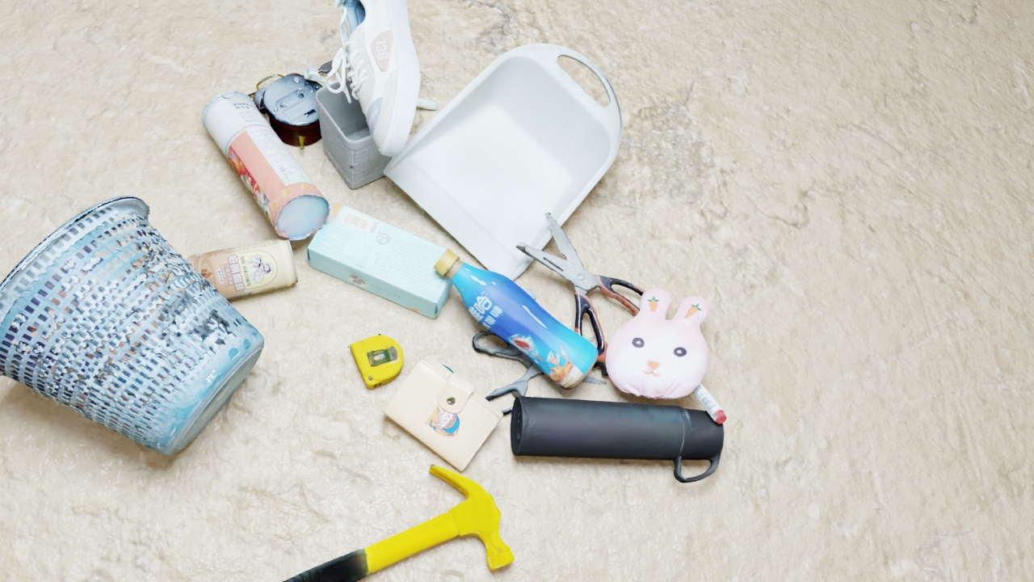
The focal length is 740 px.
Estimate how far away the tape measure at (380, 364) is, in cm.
86.7
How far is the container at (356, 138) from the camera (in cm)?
95.0
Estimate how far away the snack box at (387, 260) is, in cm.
91.2
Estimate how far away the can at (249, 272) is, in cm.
86.7
